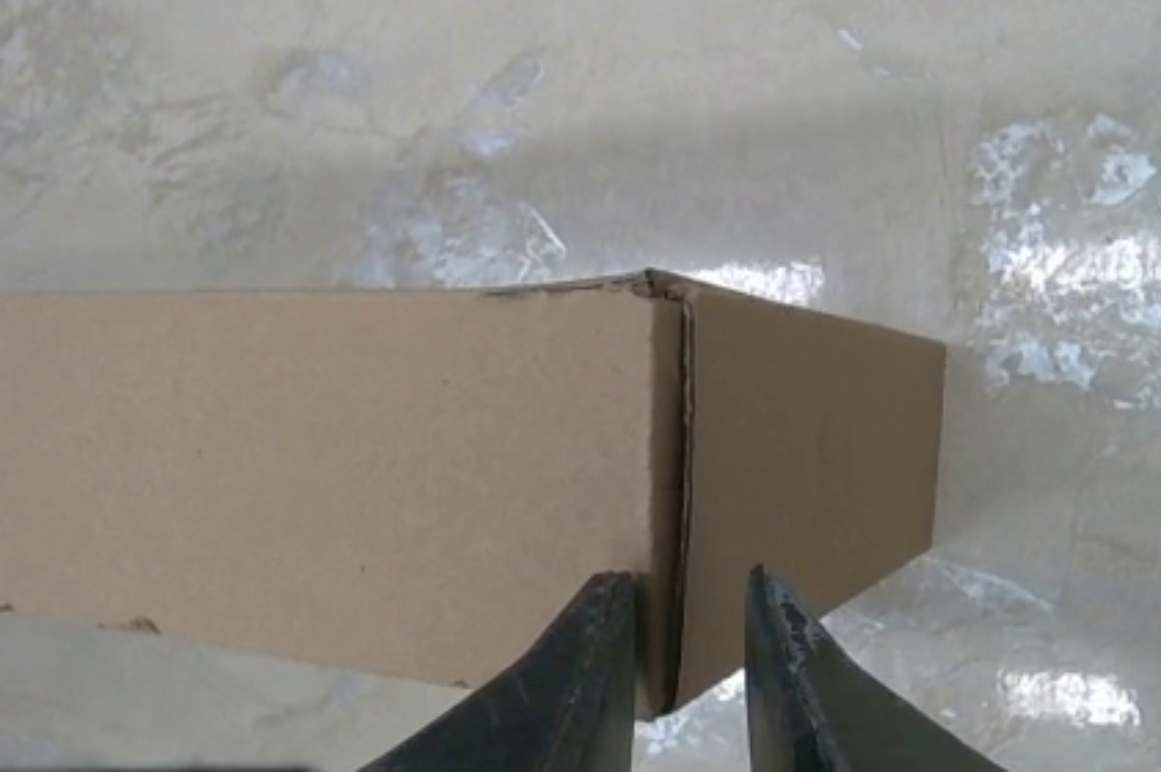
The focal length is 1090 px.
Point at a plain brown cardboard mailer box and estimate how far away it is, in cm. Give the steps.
Position in the image: (376, 481)
Opposite edges: (369, 293), (369, 668)
Size in pixels = 668 − 293 = 375 px
Physical size ≈ 5.8 cm
Distance from the camera = focal length × physical size ÷ size in pixels = 1090 × 5.8 ÷ 375 = 16.9 cm
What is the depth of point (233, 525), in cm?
17.9
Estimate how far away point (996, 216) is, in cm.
30.5
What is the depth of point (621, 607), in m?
0.135
